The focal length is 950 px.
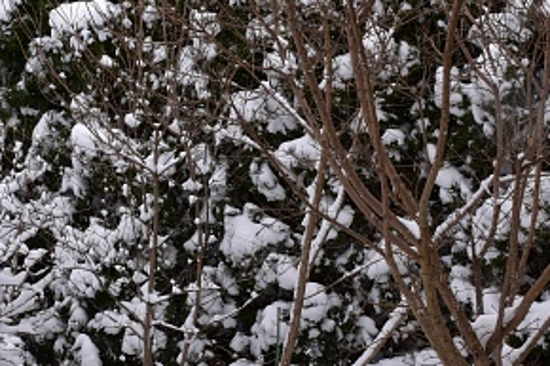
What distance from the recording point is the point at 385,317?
779 cm

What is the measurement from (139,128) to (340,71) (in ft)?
5.32

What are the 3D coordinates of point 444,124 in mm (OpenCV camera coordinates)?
(772, -270, 4616)

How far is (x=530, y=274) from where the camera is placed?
7738 millimetres

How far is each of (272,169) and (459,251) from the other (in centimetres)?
155

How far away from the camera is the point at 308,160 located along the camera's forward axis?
7460mm

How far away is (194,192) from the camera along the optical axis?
7542 mm

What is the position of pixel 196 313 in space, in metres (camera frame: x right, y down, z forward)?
(-0.61, 1.01, 7.31)

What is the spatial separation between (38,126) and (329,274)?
2773mm

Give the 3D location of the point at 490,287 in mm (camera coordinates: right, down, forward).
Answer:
(1610, 801, 7578)

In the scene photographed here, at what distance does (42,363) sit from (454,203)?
360 cm

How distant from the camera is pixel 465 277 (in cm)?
741

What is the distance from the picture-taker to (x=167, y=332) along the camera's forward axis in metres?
7.79

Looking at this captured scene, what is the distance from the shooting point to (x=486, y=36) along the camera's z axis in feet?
19.5

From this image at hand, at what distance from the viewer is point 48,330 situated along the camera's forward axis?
7693mm

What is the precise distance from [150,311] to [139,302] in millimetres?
173

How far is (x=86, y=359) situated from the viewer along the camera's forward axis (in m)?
7.49

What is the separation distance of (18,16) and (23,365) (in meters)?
3.48
